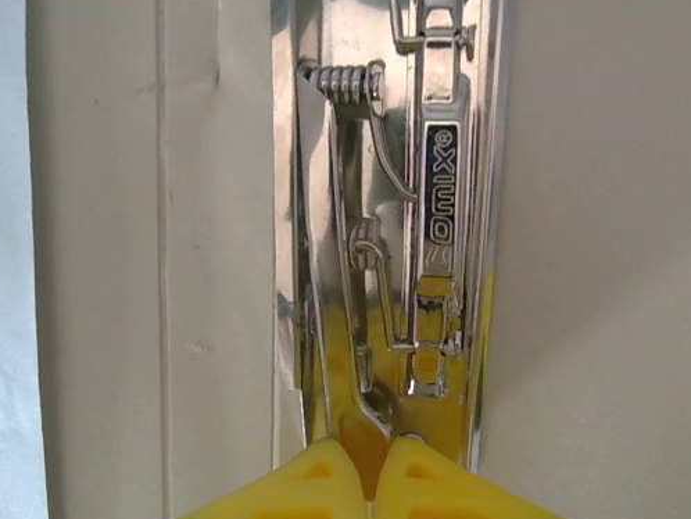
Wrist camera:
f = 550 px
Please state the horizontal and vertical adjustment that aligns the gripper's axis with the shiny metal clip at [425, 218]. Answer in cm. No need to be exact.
right 1, up 4

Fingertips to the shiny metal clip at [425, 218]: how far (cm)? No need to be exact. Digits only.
5

